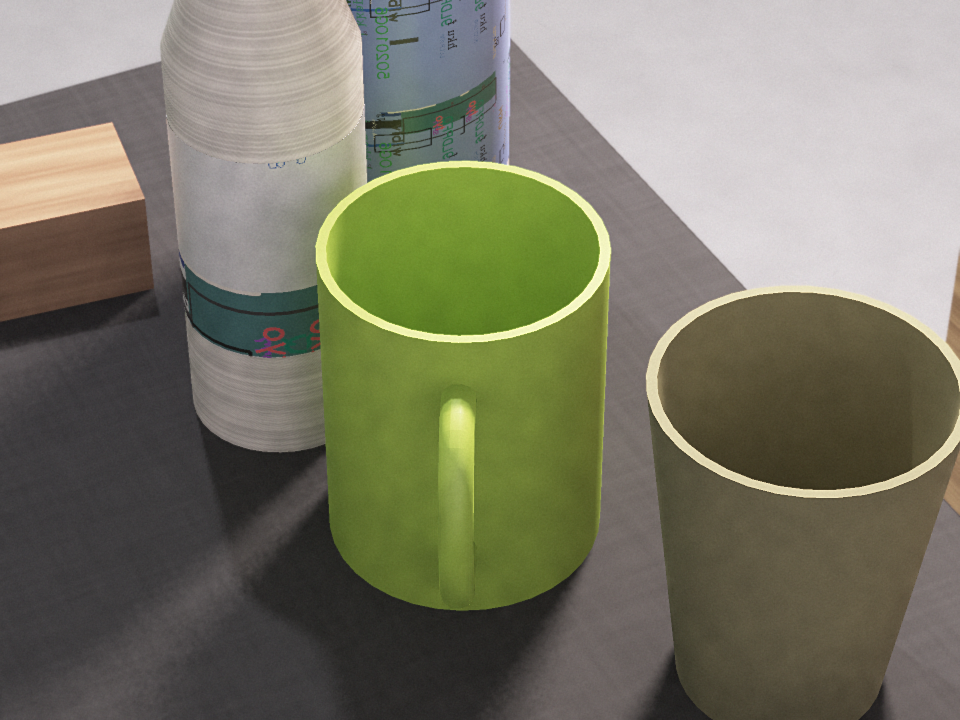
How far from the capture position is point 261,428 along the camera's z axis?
843 mm

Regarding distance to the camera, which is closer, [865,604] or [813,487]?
[865,604]

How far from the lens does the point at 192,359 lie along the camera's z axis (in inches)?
33.36

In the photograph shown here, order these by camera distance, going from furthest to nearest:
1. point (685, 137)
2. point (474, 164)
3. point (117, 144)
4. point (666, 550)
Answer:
1. point (685, 137)
2. point (117, 144)
3. point (474, 164)
4. point (666, 550)

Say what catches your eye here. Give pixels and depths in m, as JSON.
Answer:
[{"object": "mug", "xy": [463, 389], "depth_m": 0.733}]

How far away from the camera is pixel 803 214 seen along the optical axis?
2.050 meters

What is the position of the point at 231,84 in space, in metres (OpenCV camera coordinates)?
(-0.072, -0.080, 0.759)

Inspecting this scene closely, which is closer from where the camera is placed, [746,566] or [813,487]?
[746,566]

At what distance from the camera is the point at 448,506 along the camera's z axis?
28.38 inches

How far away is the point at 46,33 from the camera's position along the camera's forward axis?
7.367 ft

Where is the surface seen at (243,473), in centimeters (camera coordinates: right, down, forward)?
(-7.6, 3.6, 84.1)

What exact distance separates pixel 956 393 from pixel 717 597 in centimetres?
8.5

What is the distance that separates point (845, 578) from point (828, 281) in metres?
1.301

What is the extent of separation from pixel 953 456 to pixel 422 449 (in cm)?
15.4

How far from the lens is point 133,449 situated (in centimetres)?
85.0

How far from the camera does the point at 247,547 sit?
2.675ft

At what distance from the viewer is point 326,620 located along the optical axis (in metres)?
0.792

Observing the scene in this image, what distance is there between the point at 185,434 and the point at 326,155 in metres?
0.124
